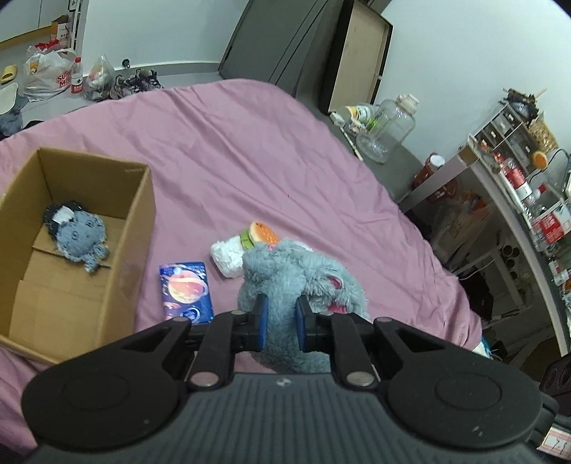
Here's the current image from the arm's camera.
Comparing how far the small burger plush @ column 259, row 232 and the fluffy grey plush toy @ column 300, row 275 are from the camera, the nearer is the fluffy grey plush toy.
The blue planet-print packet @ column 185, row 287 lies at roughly 25.3 centimetres from the camera.
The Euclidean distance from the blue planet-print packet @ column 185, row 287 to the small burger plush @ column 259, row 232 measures 10.7 centimetres.
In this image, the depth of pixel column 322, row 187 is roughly 48.1 centimetres.
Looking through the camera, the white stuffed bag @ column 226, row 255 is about 28.9 centimetres away.
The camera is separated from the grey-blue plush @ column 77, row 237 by 22.0 centimetres.
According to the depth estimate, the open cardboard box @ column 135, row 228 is 20.9 centimetres from the camera.
